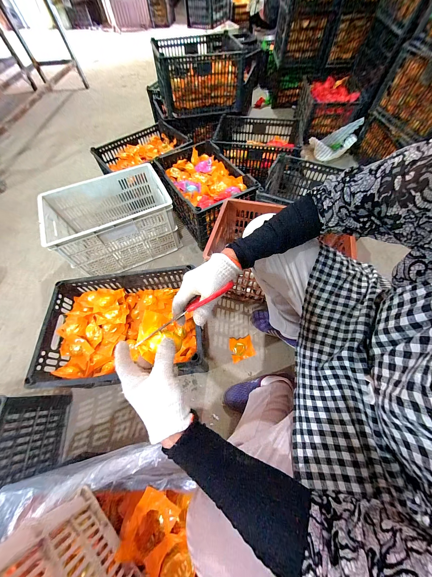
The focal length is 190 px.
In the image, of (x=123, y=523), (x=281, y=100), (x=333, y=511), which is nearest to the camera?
(x=333, y=511)

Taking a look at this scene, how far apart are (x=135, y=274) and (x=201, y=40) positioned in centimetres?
145.2

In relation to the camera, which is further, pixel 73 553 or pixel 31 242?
pixel 31 242

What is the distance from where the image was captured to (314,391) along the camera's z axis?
35.1 cm

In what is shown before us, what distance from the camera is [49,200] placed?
78.5 centimetres

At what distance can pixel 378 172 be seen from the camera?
24.3 centimetres

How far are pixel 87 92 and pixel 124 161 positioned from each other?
1.743 metres

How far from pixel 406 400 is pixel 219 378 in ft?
1.804

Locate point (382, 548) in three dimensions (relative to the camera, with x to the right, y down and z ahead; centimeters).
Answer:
(14.4, 22.4, 16.3)

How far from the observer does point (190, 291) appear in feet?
1.071

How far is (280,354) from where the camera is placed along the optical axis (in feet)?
2.278

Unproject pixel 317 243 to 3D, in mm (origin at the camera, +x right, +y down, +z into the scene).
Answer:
(214, -94, 399)

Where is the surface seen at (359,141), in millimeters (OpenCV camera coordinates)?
(840, -861, 1106)

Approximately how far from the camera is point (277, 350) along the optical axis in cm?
70.3

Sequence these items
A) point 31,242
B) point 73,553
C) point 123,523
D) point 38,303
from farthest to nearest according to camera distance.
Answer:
point 31,242, point 38,303, point 123,523, point 73,553

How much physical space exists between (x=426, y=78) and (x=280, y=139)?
0.589 m

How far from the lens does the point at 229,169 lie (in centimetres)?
88.3

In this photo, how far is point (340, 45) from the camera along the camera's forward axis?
3.906 feet

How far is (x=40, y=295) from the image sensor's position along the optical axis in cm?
83.5

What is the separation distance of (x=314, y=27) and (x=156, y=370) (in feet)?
6.814

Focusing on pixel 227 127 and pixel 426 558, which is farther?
pixel 227 127

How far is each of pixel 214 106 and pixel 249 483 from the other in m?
1.555

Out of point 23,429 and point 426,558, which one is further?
point 23,429
